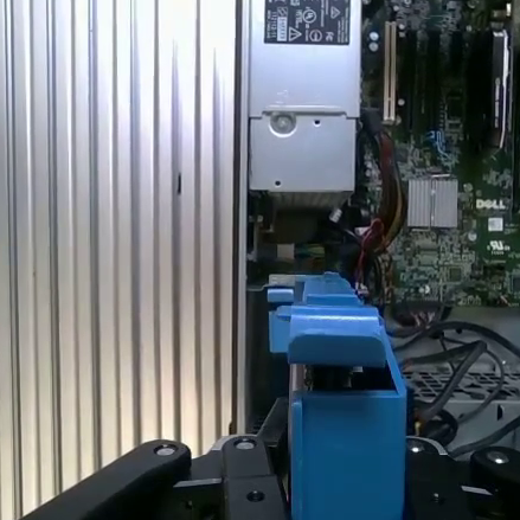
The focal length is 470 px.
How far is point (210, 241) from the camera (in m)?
0.442
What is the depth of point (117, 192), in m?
0.442
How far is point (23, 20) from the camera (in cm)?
43.4
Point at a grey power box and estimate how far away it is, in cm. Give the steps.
Pixel: (303, 21)
Opposite edges: (249, 94), (359, 94)
Size in pixels = 359 - 249 = 110 px
True size ≈ 6.5 cm
Distance from the camera = focal length · true size / size in pixels = 470 · 6.5 / 110 = 27.8 cm
